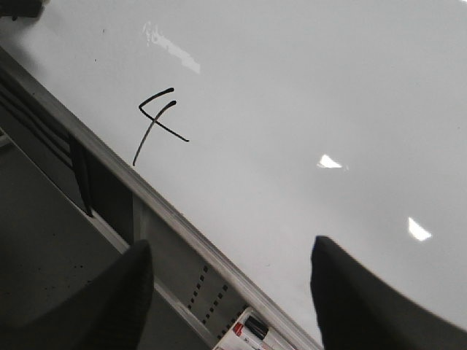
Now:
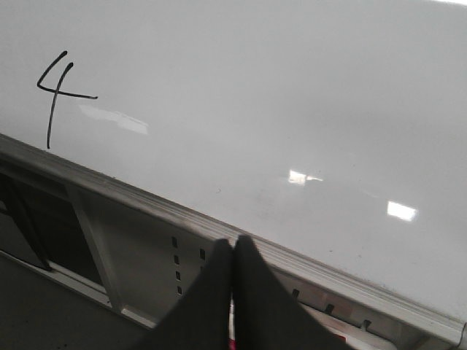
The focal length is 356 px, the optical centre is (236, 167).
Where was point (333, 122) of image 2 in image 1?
[391, 254]
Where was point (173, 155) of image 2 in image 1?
[238, 218]
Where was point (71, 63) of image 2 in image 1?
[174, 101]
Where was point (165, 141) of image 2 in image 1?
[235, 203]
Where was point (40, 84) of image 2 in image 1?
[142, 107]
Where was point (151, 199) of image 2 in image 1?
[207, 246]
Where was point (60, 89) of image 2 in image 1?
[158, 120]
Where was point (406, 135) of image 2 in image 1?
[452, 293]
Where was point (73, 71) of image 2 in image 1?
[174, 108]
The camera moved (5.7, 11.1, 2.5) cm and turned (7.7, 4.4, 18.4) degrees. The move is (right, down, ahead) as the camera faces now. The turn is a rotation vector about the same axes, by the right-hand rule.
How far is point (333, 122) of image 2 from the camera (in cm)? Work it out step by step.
Match in image 1: (391, 254)
Lens distortion: small
With the camera's turn undone = (391, 254) rotated by (-7.7, -4.4, -18.4) degrees = (391, 252)
Parallax in y = 252 − 122 = 130 px
Pixels from centre = 252 − 167 = 85 px
Depth = (focal length × move down − pixels from centre × move ahead) / parallax = (356 × 11.1 − 85 × 2.5) / 130 = (3951.6 − 212.5) / 130 = 3739.1 / 130 = 28.8 cm
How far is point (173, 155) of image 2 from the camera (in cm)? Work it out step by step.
Match in image 1: (238, 218)
Lens distortion: small
With the camera's turn undone = (238, 218) rotated by (-7.7, -4.4, -18.4) degrees = (235, 268)
Parallax in y = 268 − 155 = 113 px
Pixels from centre = 268 − 167 = 101 px
Depth = (focal length × move down − pixels from centre × move ahead) / parallax = (356 × 11.1 − 101 × 2.5) / 113 = (3951.6 − 252.5) / 113 = 3699.1 / 113 = 32.7 cm
